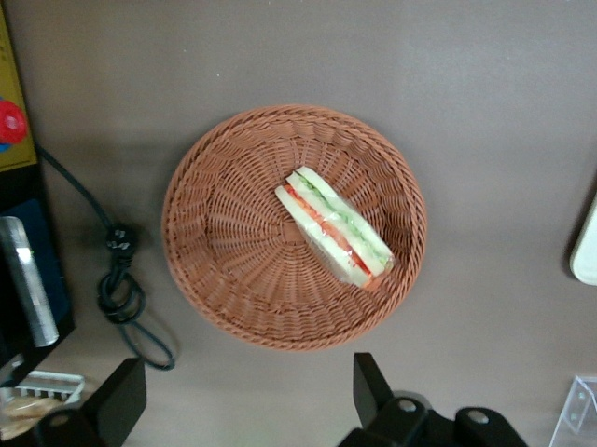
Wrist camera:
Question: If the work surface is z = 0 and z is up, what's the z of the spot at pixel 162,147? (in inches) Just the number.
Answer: 0.0

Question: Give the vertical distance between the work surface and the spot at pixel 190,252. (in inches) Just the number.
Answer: 1.4

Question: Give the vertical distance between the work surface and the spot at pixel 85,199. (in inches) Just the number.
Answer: 0.0

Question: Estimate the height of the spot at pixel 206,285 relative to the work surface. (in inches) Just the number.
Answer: 1.4

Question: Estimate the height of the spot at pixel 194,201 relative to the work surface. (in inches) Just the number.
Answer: 1.0

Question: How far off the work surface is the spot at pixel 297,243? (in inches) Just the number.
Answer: 0.7

